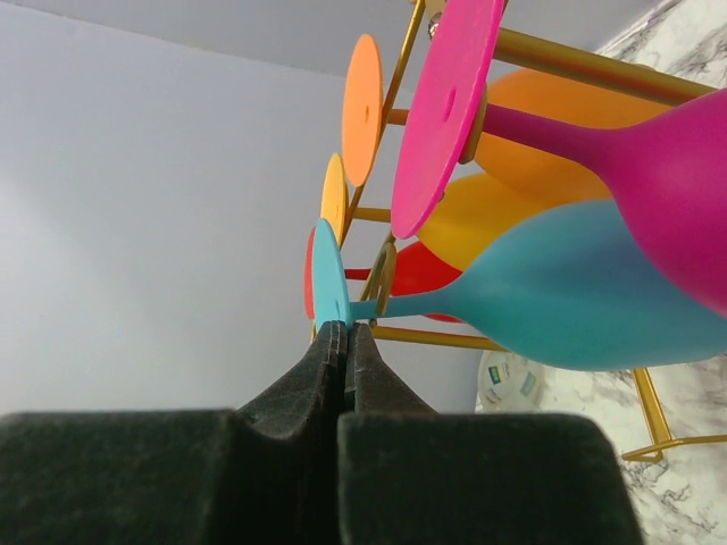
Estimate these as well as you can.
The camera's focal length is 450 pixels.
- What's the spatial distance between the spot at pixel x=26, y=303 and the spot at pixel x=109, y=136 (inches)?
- 11.7 in.
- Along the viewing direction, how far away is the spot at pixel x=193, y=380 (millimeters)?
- 744 mm.
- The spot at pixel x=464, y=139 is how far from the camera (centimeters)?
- 10.7 cm.
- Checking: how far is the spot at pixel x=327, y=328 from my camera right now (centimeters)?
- 13.4 cm.
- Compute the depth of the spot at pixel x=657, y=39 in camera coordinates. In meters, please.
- 0.503 m.
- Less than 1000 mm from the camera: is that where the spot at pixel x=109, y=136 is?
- Yes.
